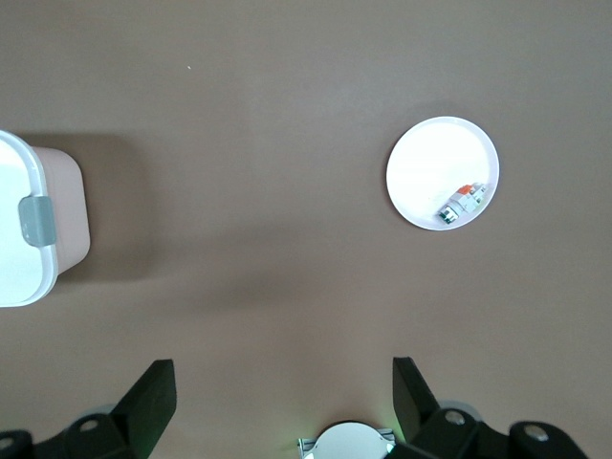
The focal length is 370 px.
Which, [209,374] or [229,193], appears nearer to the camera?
[229,193]

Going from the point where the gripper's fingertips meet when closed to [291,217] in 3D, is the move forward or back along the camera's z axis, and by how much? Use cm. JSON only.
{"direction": "forward", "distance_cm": 46.8}

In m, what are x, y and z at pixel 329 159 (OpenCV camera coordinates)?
(0.035, -0.119, 0.613)

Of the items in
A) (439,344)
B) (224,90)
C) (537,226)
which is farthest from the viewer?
(439,344)

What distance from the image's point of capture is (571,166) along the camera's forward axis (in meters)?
0.614

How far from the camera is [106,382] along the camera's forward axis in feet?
2.278

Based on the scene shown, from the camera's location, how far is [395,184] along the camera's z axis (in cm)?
61.4

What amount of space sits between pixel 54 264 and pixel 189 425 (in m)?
0.410

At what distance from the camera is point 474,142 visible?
1.979ft

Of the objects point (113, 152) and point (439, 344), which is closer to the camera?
point (113, 152)

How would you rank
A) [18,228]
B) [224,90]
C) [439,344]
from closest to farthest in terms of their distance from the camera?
[18,228] < [224,90] < [439,344]

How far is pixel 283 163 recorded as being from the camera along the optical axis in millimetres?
615

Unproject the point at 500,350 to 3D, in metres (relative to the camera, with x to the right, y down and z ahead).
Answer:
(0.356, 0.221, 0.680)

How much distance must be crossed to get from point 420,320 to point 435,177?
0.846 feet

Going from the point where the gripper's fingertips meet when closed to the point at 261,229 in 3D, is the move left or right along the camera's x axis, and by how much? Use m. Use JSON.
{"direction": "left", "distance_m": 0.069}

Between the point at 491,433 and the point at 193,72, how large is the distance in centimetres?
62.1

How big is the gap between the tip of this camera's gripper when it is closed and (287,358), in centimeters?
54.9

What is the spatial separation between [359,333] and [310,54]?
1.581ft

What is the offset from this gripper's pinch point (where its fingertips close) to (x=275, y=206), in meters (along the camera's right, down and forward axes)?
(-0.044, -0.102, 0.465)

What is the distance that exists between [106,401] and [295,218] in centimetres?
50.8

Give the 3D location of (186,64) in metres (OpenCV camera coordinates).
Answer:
(-0.193, -0.265, 0.585)

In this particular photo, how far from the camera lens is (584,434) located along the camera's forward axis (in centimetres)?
71.4

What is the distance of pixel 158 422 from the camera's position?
13.3 centimetres

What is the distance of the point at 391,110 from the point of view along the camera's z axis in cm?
59.8

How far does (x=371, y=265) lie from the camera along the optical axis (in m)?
0.648

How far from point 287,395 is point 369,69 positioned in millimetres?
596

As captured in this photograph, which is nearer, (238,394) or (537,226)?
(537,226)
